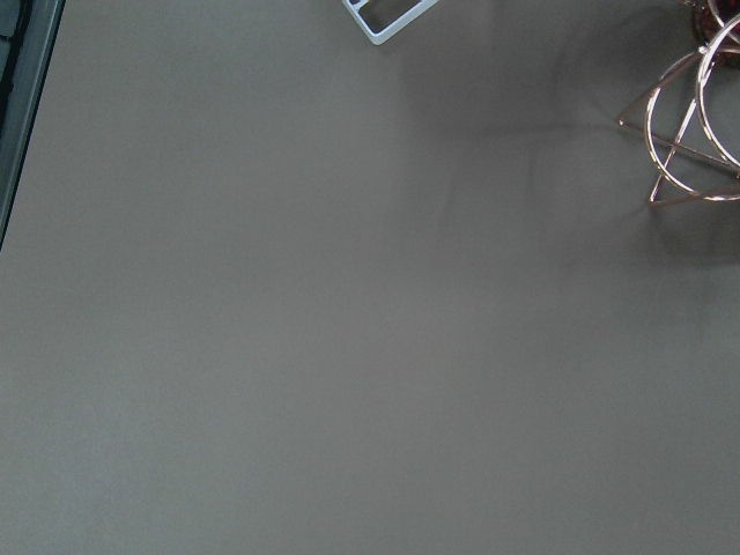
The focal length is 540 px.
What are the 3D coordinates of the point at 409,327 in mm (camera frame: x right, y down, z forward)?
(28, 33, 382)

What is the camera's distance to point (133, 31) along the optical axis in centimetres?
39.8

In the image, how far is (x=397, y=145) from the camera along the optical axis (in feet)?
1.253

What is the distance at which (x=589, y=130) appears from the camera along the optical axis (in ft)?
1.216

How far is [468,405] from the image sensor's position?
0.379m

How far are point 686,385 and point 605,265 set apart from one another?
3.87 inches

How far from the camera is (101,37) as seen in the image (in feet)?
1.314

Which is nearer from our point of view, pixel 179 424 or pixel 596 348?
pixel 596 348

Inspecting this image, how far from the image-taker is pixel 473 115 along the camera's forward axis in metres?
0.377

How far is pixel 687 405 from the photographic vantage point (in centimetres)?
36.6

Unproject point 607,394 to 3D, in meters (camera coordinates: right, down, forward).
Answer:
(0.163, 0.079, 0.371)

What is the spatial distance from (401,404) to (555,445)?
4.33 inches

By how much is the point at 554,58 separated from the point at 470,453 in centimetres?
28.2

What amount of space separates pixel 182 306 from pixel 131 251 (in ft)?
0.186

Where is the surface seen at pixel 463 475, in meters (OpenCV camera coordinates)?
(0.065, 0.138, 0.379)

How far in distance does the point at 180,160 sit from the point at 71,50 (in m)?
0.121

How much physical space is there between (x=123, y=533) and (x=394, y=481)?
0.209 m

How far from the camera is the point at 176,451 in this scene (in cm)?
39.8

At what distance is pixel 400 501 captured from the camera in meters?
0.383

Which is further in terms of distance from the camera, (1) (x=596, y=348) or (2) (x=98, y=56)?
(2) (x=98, y=56)
